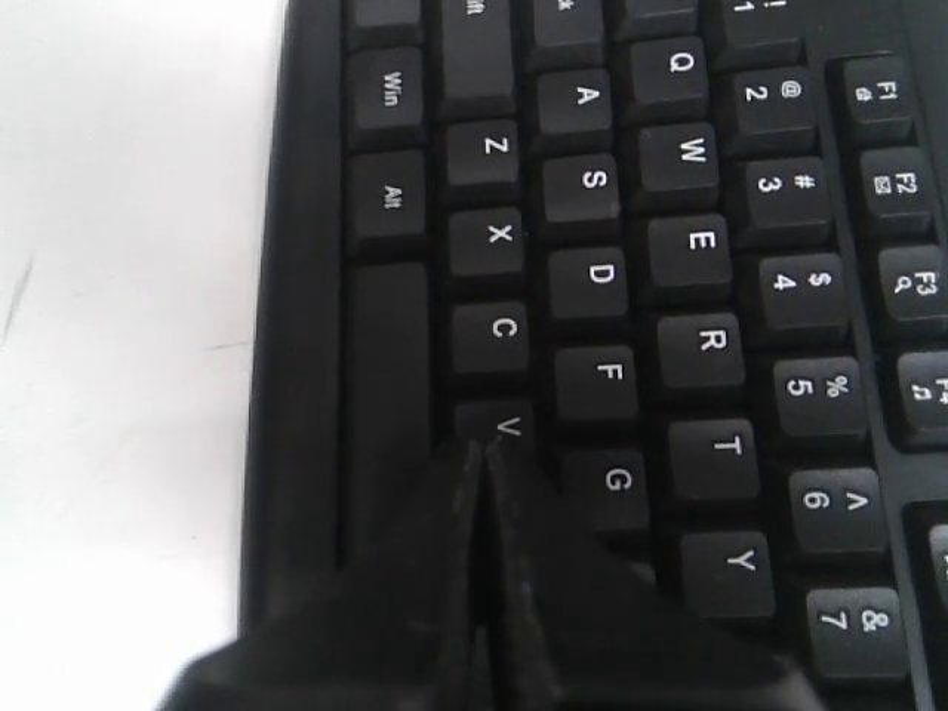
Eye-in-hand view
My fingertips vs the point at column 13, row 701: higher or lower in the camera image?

higher

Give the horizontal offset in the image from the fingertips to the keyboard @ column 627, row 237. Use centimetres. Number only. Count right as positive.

2.8

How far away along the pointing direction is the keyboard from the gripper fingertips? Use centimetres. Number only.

3.5

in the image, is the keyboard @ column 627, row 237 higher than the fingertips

yes

